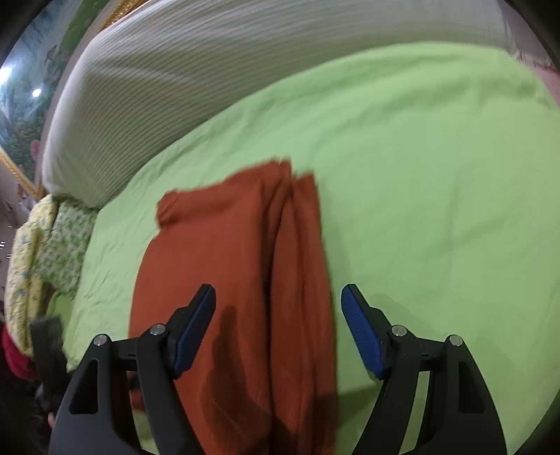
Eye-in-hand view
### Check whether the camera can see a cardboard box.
no

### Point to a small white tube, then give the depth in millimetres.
The camera can't see the small white tube from here.

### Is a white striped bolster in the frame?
yes

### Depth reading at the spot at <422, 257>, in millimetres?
about 130 millimeters

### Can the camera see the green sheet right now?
yes

